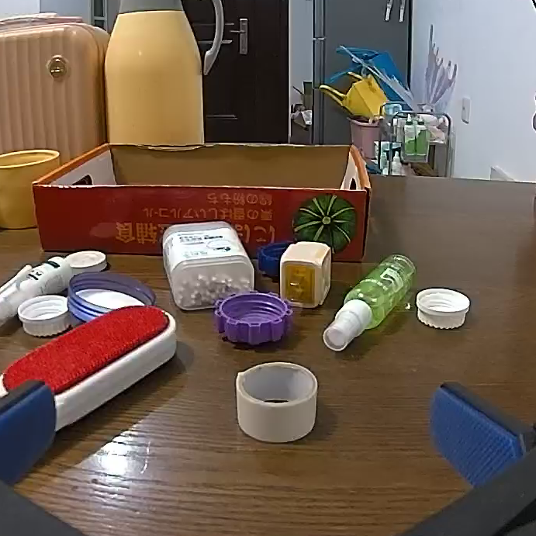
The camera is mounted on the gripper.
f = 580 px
If the camera panned right, would the pink ribbed case located at x=17, y=84's distance from the centre of the view grow? Answer: Yes.
Would a gripper starting at the right edge of the image have less or more risk of hitting the cardboard box located at x=112, y=199 than one at the left edge? Answer: Less.
Scanning sideways across the image, starting from which edge, left or right, would the cardboard box located at x=112, y=199 turn up sooner? Answer: Left.
